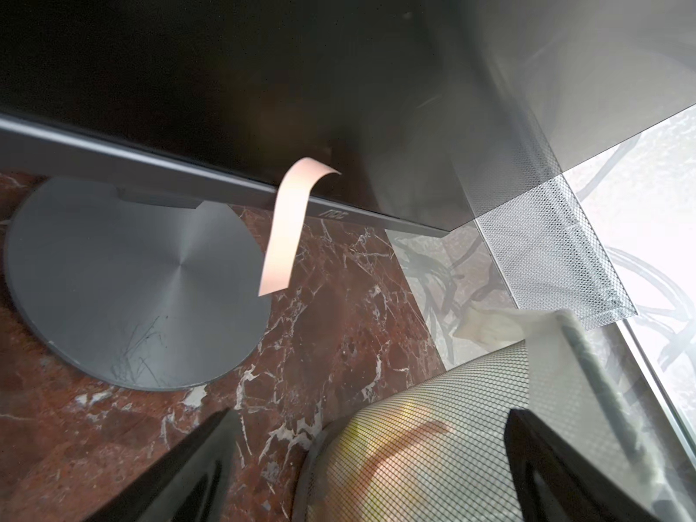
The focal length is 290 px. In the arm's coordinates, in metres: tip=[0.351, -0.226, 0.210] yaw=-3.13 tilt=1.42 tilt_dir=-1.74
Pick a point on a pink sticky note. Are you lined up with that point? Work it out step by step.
Pink sticky note: at (307, 171)
Where the gripper would land if it went straight down: (112, 517)
Gap right in the picture: about -0.052 m, after correcting for the viewing angle (in raw pixels, the point is right of the landing spot)
Gap up in the picture: about 0.084 m
Picture right, in the arm's axes = (cos(yaw), sin(yaw)) = (cos(-3.13), sin(-3.13)) = (-1.000, -0.012)
Picture up, in the arm's axes = (-sin(yaw), cos(yaw)) = (0.012, -1.000)
Move = gap right * picture right + gap up * picture up = -0.052 * (-1.000, -0.012) + 0.084 * (0.012, -1.000) = (0.053, -0.083) m
Target = tip + move = (0.351, -0.226) + (0.053, -0.083) = (0.404, -0.309) m
Distance to move = sqrt(0.053^2 + (-0.083)^2) = 0.098 m
Lined up (within 0.02 m)? 0.098 >= 0.02, so no
